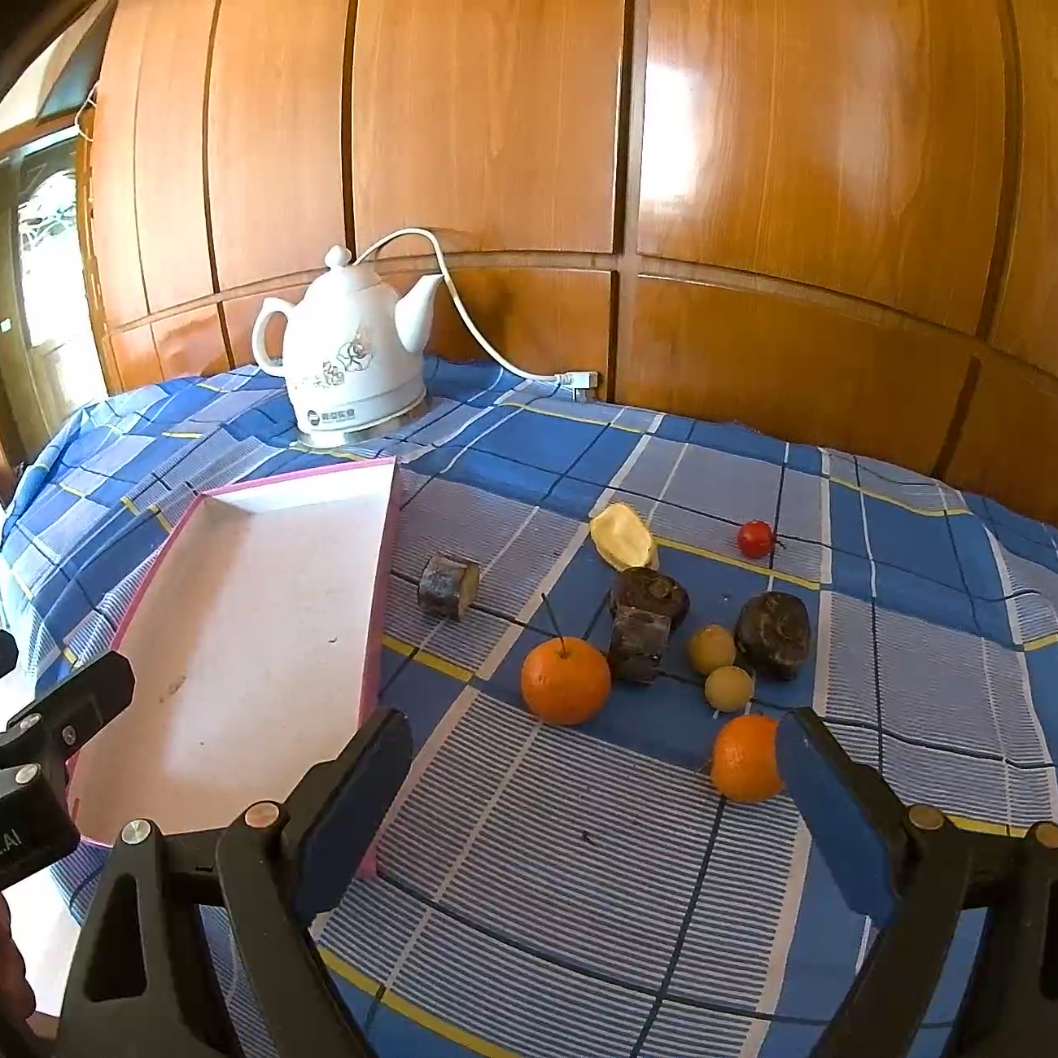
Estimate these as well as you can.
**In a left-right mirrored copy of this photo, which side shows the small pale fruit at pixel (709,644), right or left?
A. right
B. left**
B.

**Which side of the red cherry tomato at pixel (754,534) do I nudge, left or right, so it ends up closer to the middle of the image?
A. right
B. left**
A.

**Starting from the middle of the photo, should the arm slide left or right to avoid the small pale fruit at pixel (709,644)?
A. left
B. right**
A.

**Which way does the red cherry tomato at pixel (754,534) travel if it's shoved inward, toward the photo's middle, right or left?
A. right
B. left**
B.

